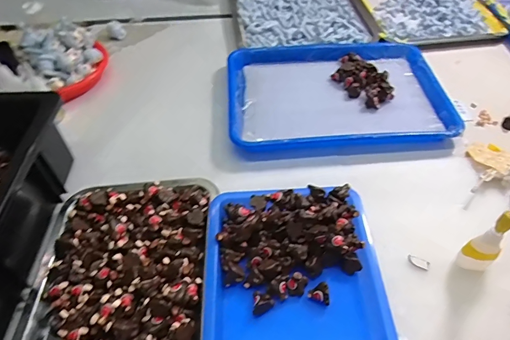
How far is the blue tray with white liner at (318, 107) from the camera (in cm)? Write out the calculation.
Edge pixels: (228, 133), (463, 121)
Physical span ≈ 37.2 cm
Apparent span = √((463 − 228)² + (133 − 121)²) = 235 px
Focal length ≈ 360 px
Depth = focal length × physical span ÷ apparent span = 360 × 37.2 ÷ 235 = 57.0 cm
